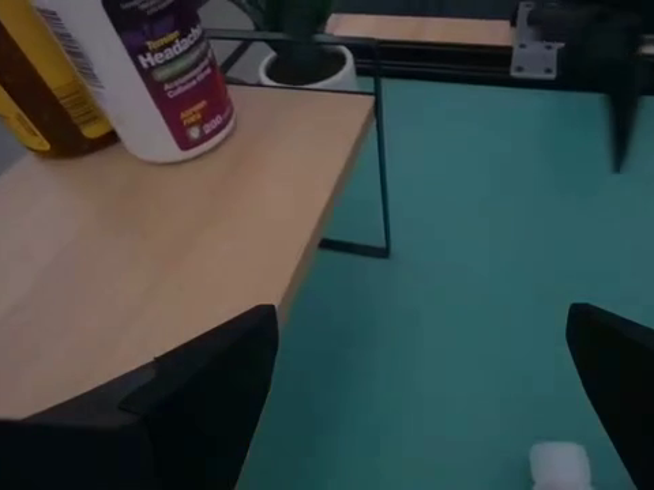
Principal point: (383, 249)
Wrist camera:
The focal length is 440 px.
Question: Give the purple label's location relative to the fingertip point as (x, y, z) in centimetres; axes follow the camera with x right, y up, z forward.
Answer: [-10.9, 11.7, 8.1]

Question: Describe the white bottle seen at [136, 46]'s position with the gripper's fingertips as the reference point: three values x, y, z in centimetres, camera axes x right, y up, z forward.
Answer: [-11.8, 10.7, 8.2]

